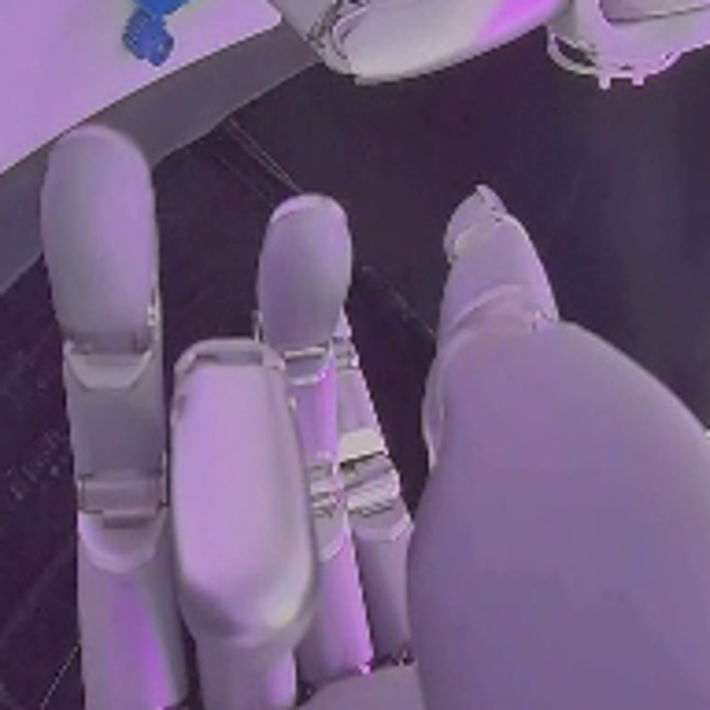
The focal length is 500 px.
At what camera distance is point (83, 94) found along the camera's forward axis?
0.231m

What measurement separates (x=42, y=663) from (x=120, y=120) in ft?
1.986

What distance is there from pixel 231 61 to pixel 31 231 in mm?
179

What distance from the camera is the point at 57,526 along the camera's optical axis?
648 mm

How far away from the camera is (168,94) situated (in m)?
0.311

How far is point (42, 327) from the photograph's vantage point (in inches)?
28.76

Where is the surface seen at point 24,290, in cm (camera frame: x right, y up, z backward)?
(-54.1, 8.3, -73.0)

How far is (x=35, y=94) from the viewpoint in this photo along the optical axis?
201 mm

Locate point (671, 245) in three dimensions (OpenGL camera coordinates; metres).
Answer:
(0.617, 0.179, -0.841)

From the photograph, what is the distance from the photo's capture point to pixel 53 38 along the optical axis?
0.623ft

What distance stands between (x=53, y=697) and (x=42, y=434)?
29.6cm

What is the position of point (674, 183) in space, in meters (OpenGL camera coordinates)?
(0.586, 0.266, -0.778)

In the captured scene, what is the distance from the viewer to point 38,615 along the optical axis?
59.6cm

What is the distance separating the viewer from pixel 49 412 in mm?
695

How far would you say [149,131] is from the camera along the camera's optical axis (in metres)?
0.318
